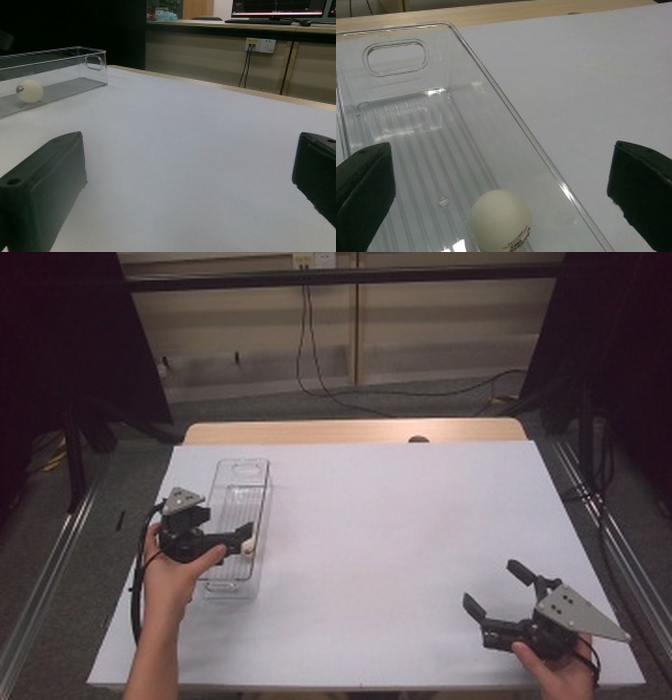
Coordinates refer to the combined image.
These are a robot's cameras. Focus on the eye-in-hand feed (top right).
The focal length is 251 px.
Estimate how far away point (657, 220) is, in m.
0.070
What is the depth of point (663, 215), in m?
0.068
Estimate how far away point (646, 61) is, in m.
0.360
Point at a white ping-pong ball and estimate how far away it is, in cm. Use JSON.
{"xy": [499, 222], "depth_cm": 14.7}
